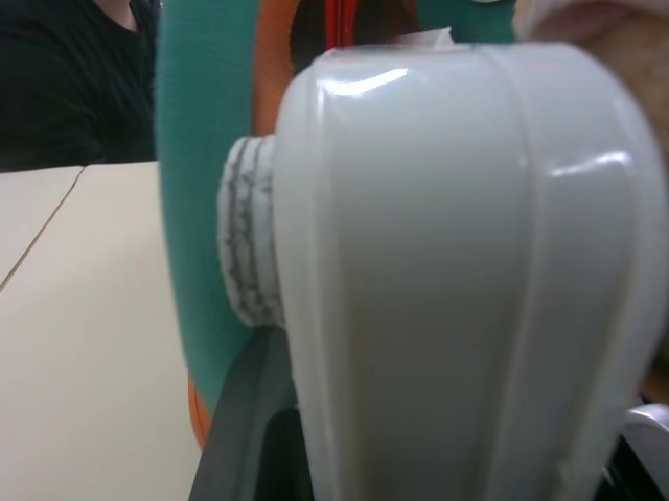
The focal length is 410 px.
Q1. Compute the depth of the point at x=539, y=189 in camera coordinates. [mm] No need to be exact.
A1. 50 millimetres

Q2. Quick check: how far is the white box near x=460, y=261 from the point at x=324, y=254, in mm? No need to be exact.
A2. 17 millimetres

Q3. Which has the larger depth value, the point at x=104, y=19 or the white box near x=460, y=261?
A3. the point at x=104, y=19

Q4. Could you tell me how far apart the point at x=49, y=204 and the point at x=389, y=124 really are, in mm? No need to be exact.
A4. 471 millimetres

